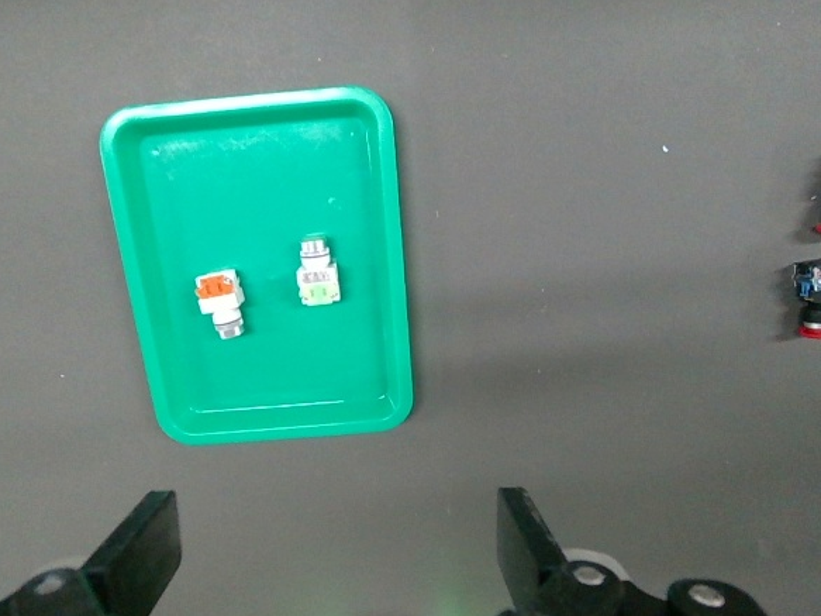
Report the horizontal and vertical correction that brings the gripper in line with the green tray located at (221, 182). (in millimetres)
left 136 mm, up 160 mm
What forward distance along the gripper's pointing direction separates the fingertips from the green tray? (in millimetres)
370 mm
